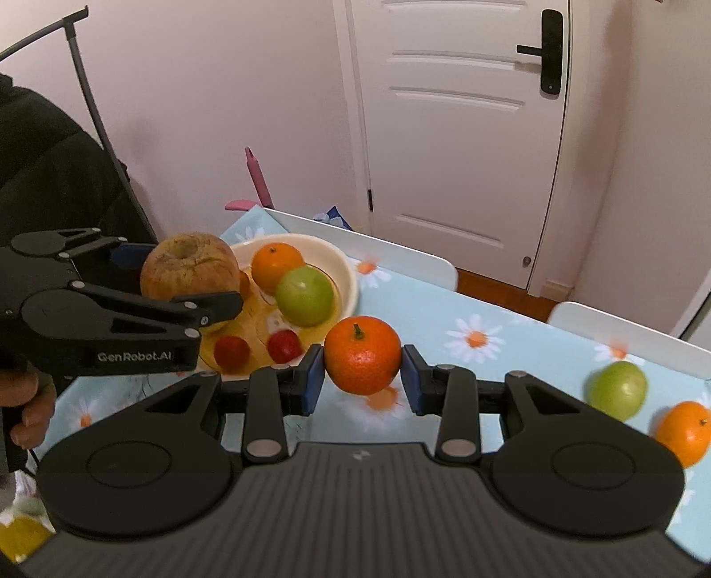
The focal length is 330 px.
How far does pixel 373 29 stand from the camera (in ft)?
3.06

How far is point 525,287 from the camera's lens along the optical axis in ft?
4.22

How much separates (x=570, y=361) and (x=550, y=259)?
1.05 meters

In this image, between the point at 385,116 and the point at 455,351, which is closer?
the point at 455,351

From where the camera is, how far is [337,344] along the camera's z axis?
5.14 inches

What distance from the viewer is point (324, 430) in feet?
0.78

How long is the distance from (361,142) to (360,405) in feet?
4.01

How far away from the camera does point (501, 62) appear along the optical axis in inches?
31.47

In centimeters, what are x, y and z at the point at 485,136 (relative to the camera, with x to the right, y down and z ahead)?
(42.4, -47.2, 99.4)

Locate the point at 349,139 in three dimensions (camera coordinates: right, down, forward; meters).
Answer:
(-0.040, -0.565, 1.294)

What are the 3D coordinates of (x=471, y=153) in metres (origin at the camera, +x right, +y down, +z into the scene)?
(0.394, -0.431, 1.067)

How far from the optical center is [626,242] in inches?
21.88

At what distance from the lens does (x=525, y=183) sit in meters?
1.02

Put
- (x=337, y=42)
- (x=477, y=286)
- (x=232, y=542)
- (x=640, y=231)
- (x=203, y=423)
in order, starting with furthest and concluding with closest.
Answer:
(x=477, y=286) > (x=337, y=42) > (x=640, y=231) > (x=203, y=423) > (x=232, y=542)

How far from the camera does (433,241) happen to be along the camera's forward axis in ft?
4.65

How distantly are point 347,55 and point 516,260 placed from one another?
1.04 meters

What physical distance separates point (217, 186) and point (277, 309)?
674 millimetres

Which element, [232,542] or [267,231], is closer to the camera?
[232,542]

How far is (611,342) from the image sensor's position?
0.24 meters

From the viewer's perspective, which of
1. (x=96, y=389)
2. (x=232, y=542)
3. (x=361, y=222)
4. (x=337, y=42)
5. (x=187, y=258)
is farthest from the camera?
(x=361, y=222)

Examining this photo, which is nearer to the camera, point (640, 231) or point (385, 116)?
point (640, 231)

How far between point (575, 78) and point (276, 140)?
37.67 inches

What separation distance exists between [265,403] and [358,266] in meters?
0.30
